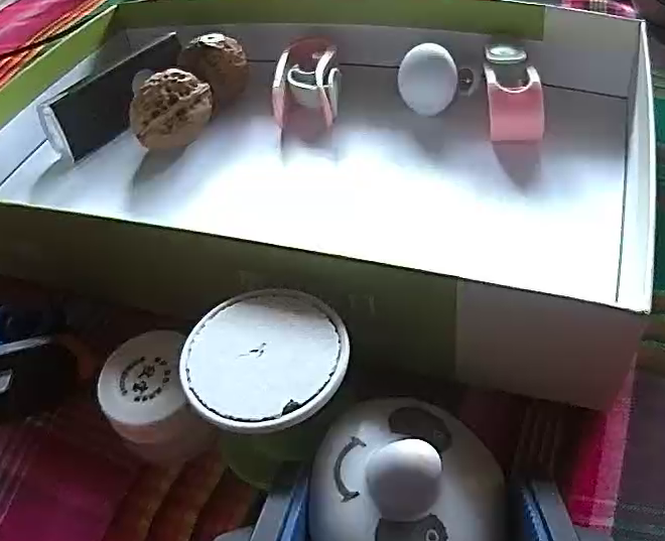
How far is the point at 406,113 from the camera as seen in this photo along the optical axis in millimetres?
224

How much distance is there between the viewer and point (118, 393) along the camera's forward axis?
0.133m

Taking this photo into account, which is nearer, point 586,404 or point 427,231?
point 586,404

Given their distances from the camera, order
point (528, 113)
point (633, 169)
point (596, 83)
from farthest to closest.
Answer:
point (596, 83)
point (528, 113)
point (633, 169)

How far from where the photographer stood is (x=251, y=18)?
25.8 centimetres

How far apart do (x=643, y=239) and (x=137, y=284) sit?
0.414 feet

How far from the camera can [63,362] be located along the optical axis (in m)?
0.147

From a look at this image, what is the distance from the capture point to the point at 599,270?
15.9 centimetres

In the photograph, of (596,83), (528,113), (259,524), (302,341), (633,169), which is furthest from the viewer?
(596,83)

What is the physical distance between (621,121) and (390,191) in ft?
0.306

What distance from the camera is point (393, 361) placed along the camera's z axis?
14.2cm

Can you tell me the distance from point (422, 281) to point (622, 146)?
12.1 centimetres

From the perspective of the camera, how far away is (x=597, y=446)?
0.126 m

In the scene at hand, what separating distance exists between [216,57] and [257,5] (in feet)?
0.143

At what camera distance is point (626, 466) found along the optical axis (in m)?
0.121

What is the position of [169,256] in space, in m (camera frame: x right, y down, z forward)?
(-0.039, -0.004, 0.146)

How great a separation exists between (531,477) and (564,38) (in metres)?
0.172

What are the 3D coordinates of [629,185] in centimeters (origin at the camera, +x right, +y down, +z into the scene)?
(8.8, -2.7, 17.1)

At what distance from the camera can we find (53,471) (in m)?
0.142

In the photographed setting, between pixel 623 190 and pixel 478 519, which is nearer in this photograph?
pixel 478 519

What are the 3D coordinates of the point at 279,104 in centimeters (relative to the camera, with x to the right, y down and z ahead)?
(-2.0, -6.0, 21.9)

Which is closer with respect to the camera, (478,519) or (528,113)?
(478,519)

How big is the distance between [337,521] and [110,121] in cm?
19.7
